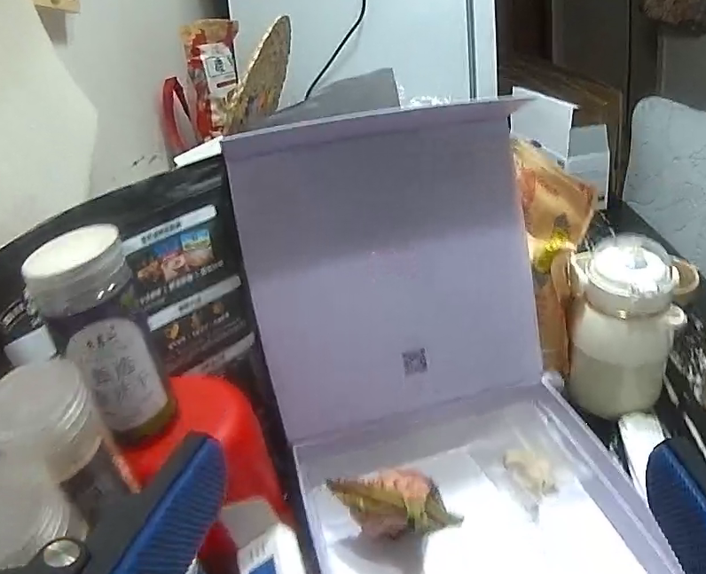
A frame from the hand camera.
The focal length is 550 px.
Question: Quick one: depth of the surface at (11, 470)? In mm, please.
Answer: ~183mm

Question: Quick one: depth of the surface at (306, 190)? In mm, please.
Answer: ~394mm

Question: Quick one: depth of the surface at (89, 146)? In mm, please.
Answer: ~511mm

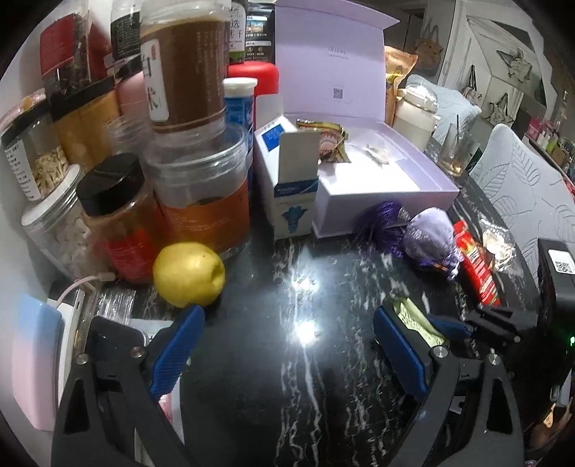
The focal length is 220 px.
Question: Quick one: depth of the surface at (323, 305)? In mm, please.
Answer: ~188mm

Question: Quick one: depth of the surface at (372, 96)? In mm, please.
Answer: ~332mm

Question: Quick one: depth of the surface at (322, 375)? In mm, please.
Answer: ~149mm

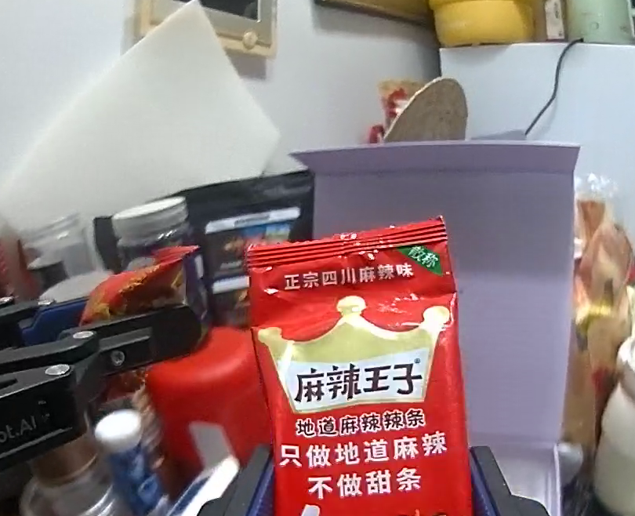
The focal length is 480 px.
Question: Quick one: depth of the surface at (72, 337)? In mm, please.
Answer: ~129mm

Question: Quick one: depth of the surface at (97, 450)? In mm, please.
Answer: ~295mm

Question: Quick one: depth of the surface at (522, 15)? In mm, please.
Answer: ~860mm

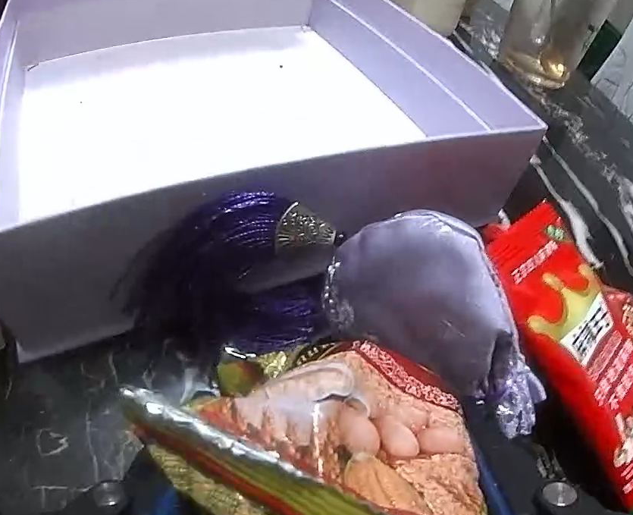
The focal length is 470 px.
Question: Quick one: depth of the surface at (294, 36)? In mm, please.
Answer: ~312mm

Question: Quick one: depth of the surface at (390, 326)? In mm, please.
Answer: ~113mm

Question: Quick one: depth of the surface at (286, 498)? In mm, please.
Answer: ~72mm

